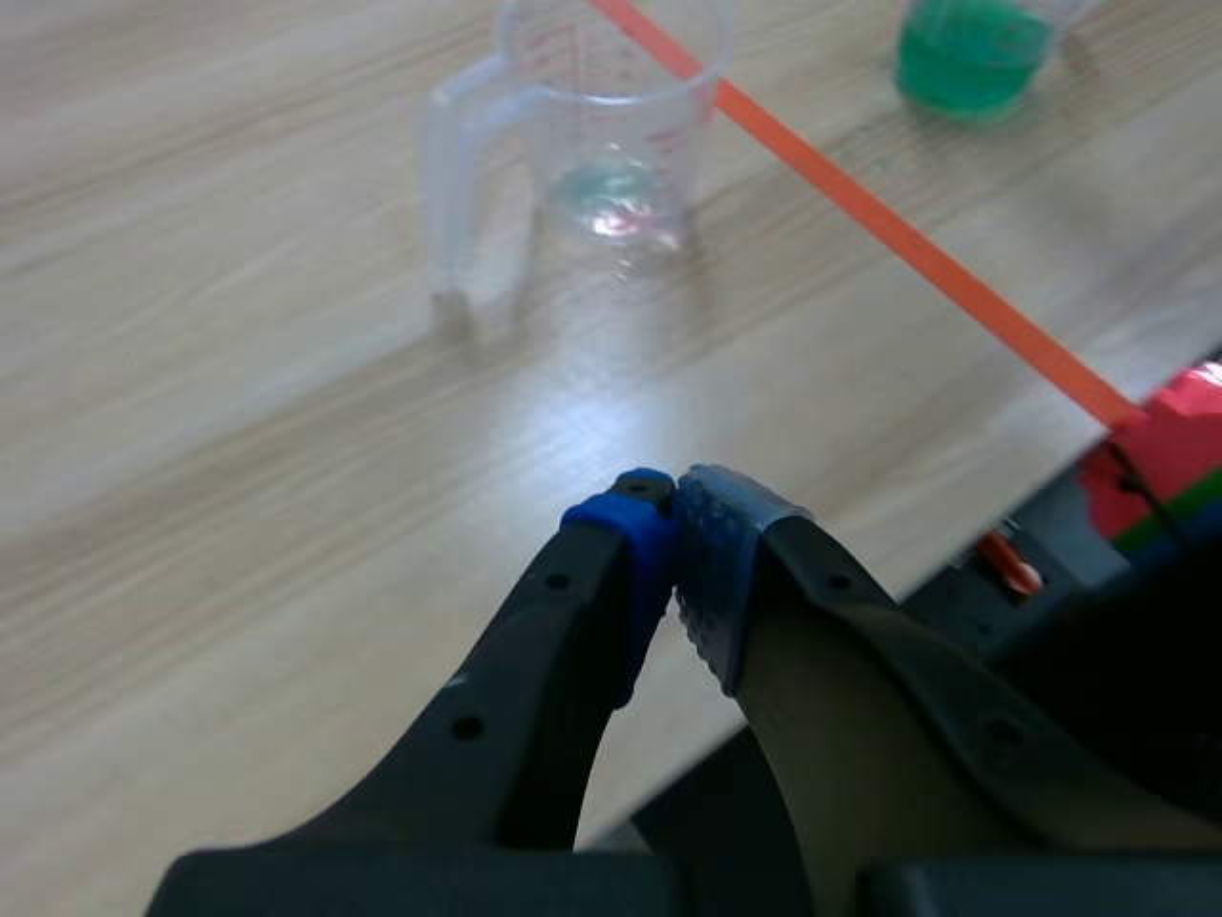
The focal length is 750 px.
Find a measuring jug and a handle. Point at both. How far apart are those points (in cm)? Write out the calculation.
Measuring jug: pixel (613, 125), depth ≈ 28.6 cm
Handle: pixel (468, 113), depth ≈ 27.9 cm
Offset in the image plane ≈ 5.4 cm
Depth offset = 28.6 - 27.9 = 0.7 cm
Total distance = √(offset in the image plane² + depth offset²) = √(5.4² + 0.7²) = 5.4 cm
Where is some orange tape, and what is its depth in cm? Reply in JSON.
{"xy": [1037, 348], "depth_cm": 32.6}
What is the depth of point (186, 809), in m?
0.230
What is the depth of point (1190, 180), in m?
0.383
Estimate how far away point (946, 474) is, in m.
0.294
